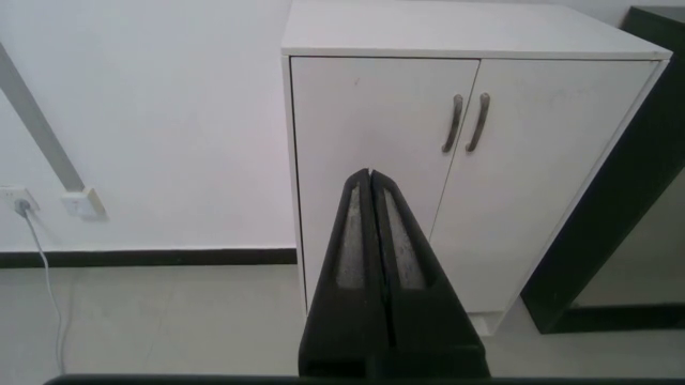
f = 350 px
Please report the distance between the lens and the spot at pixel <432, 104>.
455 millimeters
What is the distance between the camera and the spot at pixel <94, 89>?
686 millimeters
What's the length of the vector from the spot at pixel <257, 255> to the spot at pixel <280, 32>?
636 millimeters
